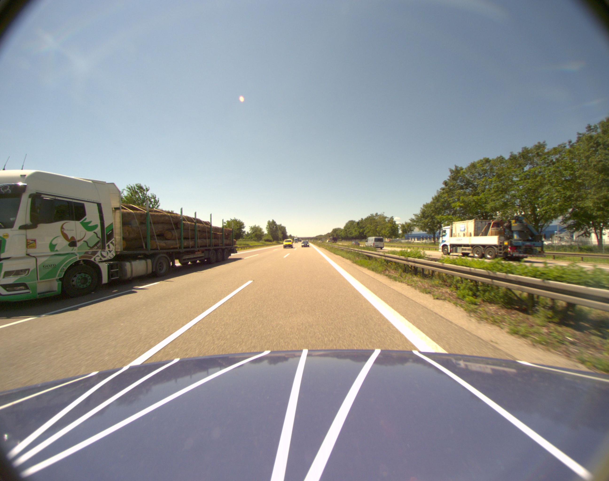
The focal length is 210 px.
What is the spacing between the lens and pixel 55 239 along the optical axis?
236 inches

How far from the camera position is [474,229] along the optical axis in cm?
2025

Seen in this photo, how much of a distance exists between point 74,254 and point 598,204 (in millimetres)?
44579

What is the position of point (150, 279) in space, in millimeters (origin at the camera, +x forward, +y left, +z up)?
(10253, 7454, -1773)

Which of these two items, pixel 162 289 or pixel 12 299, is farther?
pixel 162 289

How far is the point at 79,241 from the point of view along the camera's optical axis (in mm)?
6639

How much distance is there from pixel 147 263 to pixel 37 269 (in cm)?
377

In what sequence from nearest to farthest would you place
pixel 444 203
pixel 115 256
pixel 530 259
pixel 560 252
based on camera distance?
pixel 115 256 < pixel 560 252 < pixel 530 259 < pixel 444 203

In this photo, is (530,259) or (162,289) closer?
(162,289)

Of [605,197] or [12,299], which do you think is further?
[605,197]

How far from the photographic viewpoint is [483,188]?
148 feet

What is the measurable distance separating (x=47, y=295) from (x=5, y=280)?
3.48 ft

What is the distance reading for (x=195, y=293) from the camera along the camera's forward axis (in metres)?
7.18

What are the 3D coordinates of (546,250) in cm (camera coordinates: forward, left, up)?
(1469, -1653, -48)

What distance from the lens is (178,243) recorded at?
11.8 meters

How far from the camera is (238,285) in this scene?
8.27 metres

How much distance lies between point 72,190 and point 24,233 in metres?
1.78

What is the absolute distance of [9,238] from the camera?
5.46 m

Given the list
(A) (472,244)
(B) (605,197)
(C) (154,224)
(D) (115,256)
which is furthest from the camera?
(B) (605,197)

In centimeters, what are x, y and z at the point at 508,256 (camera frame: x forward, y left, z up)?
(1669, -1583, -102)

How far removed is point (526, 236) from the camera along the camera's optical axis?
15.4 m

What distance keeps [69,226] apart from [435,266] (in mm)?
11423

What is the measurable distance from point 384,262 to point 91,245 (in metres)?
12.3
